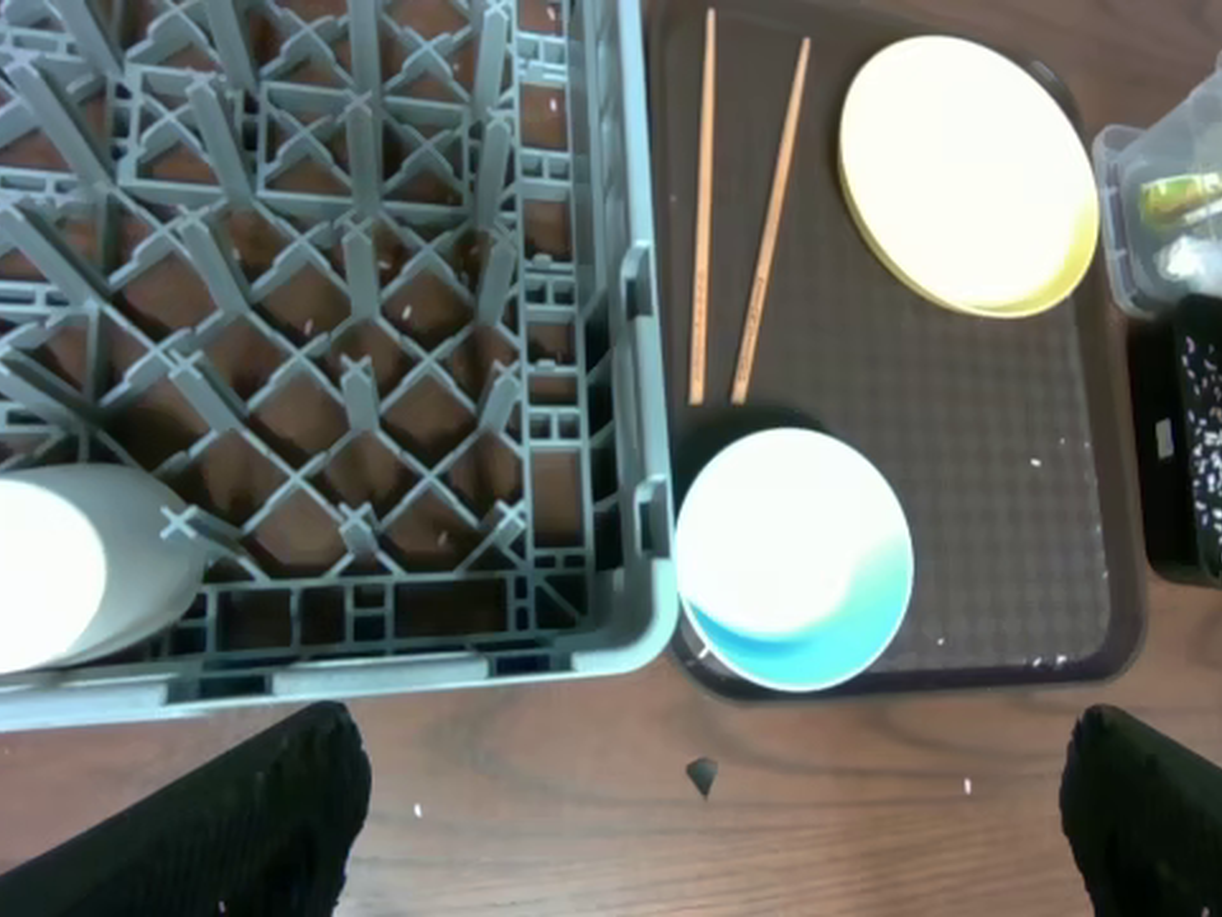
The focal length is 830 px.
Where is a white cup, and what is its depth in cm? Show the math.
Pixel: (39, 576)
Edge pixels: (27, 469), (54, 664)
Span in pixels = sqrt((54 - 27)**2 + (664 - 469)**2) = 197 px
Real span ~ 5.9 cm
Distance from the camera = focal length * real span / span in pixels = 830 * 5.9 / 197 = 24.9 cm
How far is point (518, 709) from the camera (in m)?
0.373
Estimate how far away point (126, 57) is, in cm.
35.7
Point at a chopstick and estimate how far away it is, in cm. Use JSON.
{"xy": [790, 123], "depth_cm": 48.3}
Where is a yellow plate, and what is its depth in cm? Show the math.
Pixel: (966, 177)
Edge pixels: (861, 73), (1074, 286)
Span in pixels = sqrt((1074 - 861)**2 + (286 - 73)**2) = 301 px
Real span ~ 18.4 cm
Distance from the camera = focal length * real span / span in pixels = 830 * 18.4 / 301 = 50.7 cm
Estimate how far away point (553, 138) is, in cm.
42.4
